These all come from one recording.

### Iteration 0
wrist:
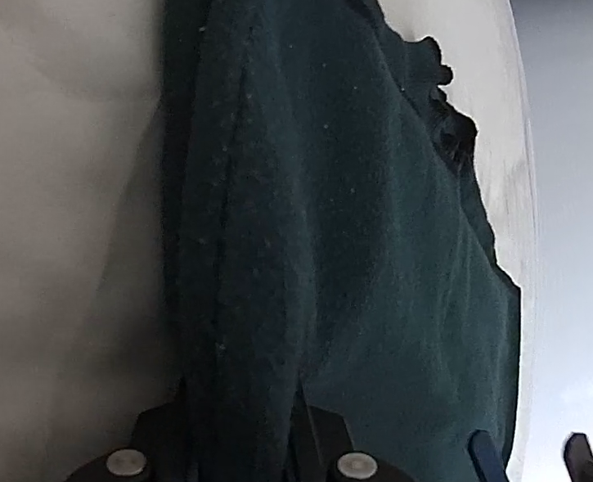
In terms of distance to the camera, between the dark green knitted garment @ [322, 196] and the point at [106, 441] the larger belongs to the dark green knitted garment @ [322, 196].
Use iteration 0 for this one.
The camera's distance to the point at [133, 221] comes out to 114 millimetres.

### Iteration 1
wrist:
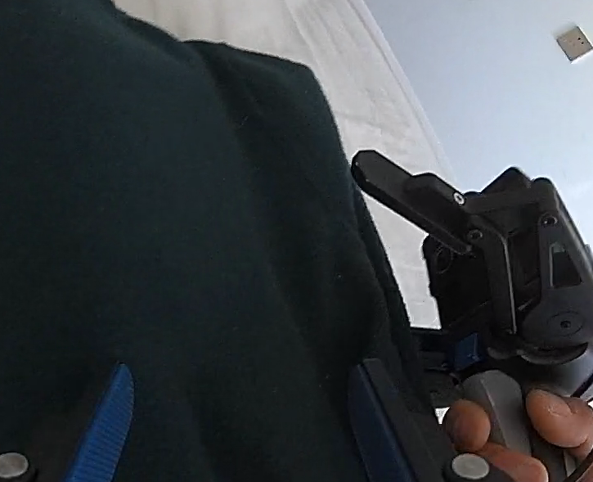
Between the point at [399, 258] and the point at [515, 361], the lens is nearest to the point at [515, 361].
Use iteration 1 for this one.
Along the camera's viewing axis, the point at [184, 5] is 328 millimetres out.
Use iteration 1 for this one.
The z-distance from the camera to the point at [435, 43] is 1477 millimetres.
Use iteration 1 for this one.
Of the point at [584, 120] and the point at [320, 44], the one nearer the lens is the point at [320, 44].
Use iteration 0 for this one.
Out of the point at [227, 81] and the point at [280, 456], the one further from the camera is the point at [227, 81].
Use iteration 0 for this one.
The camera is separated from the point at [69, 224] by 98 millimetres.
